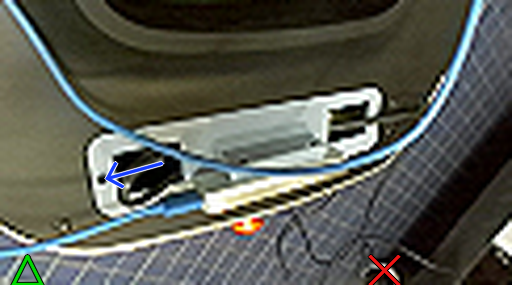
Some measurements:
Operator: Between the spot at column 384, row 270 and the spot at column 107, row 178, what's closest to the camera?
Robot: the spot at column 107, row 178
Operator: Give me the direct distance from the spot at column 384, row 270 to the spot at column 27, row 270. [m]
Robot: approximately 0.892 meters
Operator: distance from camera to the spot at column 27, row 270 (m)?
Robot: approximately 0.571 meters
